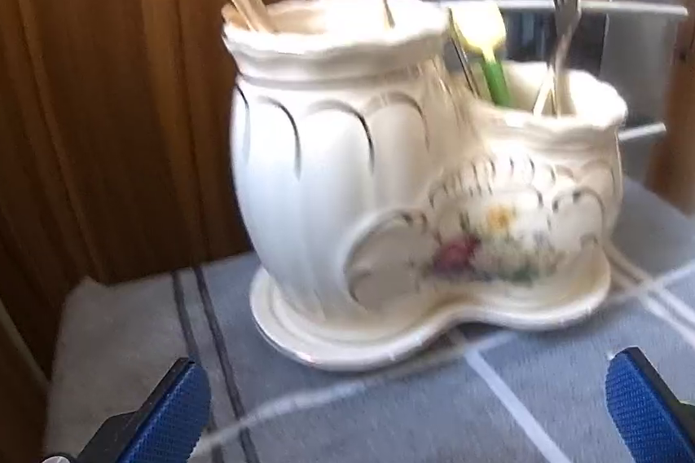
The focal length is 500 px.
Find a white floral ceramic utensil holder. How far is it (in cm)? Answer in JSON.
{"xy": [402, 206], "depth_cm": 17.4}
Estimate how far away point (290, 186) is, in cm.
16.6
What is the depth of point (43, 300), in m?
0.46
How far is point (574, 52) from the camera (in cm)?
66.8
